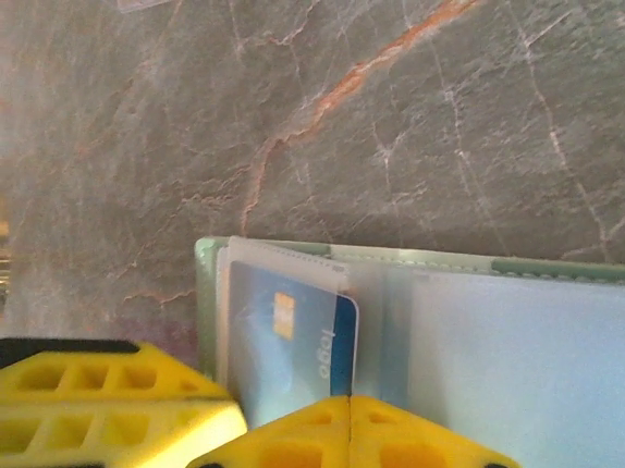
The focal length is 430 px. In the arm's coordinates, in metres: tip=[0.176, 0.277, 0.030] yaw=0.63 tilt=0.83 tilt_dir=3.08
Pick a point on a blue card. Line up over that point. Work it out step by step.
Blue card: pixel (294, 329)
Spot straight below the gripper: (389, 403)
Offset right in the picture ≈ -0.022 m
Offset up in the picture ≈ 0.017 m
Picture right, in the arm's axes = (cos(yaw), sin(yaw)) = (cos(0.63), sin(0.63)) = (0.808, 0.589)
Picture up, in the arm's axes = (-sin(yaw), cos(yaw)) = (-0.589, 0.808)
Move = offset right × picture right + offset up × picture up = -0.022 × (0.808, 0.589) + 0.017 × (-0.589, 0.808) = (-0.028, 0.001) m
New position = tip + move = (0.176, 0.277) + (-0.028, 0.001) = (0.148, 0.278) m
Distance to move = √((-0.028)² + 0.001²) = 0.028 m
Lined up to begin with (within 0.02 m)? 0.028 ≥ 0.02, so no
